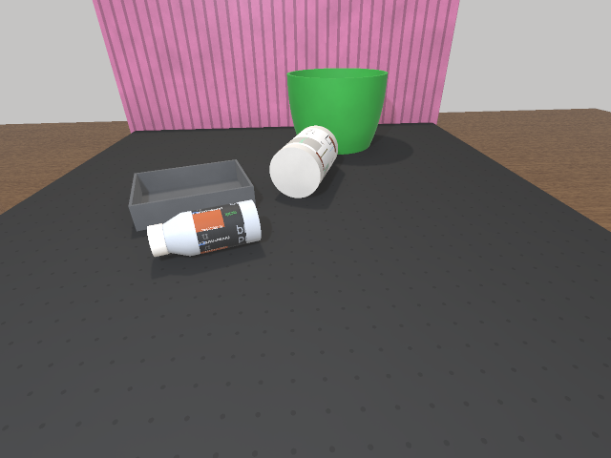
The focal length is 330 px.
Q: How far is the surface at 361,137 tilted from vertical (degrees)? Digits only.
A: 16
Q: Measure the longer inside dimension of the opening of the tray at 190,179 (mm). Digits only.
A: 132
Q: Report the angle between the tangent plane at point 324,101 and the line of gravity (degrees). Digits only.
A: 4
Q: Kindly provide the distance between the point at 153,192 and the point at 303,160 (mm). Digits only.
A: 217
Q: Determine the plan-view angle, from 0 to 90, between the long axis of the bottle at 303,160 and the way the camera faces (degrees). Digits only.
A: 17
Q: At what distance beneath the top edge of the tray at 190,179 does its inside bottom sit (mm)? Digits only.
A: 28
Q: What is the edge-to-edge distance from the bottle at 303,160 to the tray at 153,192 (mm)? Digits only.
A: 29
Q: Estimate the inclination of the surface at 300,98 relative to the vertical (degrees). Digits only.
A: 4
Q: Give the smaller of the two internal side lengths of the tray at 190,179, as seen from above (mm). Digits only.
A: 102
